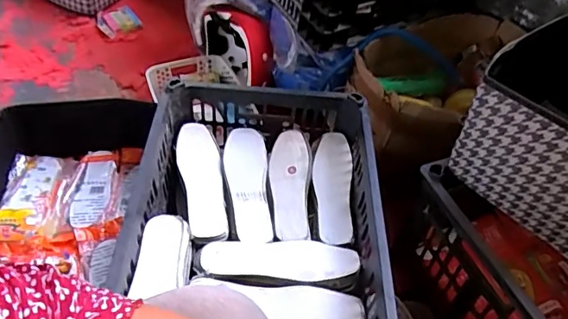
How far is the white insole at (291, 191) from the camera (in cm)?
81.9
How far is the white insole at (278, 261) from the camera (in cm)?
71.7
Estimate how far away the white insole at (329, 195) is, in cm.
81.8
